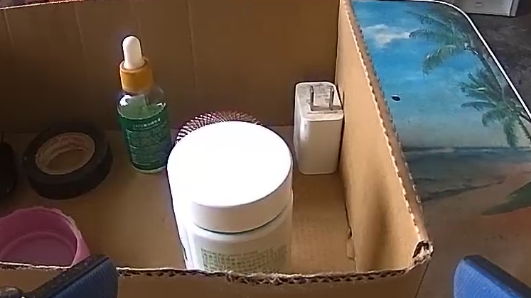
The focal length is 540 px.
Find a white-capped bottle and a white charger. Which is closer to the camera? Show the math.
White-capped bottle: pixel (234, 191), depth ≈ 21.5 cm
White charger: pixel (318, 126), depth ≈ 35.6 cm
Compare the depths: 21.5 < 35.6
Closer to the camera: white-capped bottle
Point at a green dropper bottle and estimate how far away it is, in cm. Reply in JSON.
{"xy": [139, 114], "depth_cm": 35.1}
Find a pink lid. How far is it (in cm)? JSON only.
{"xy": [28, 241], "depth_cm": 32.0}
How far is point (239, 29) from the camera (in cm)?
37.0
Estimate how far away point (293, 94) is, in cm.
40.5
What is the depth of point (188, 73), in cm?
38.9
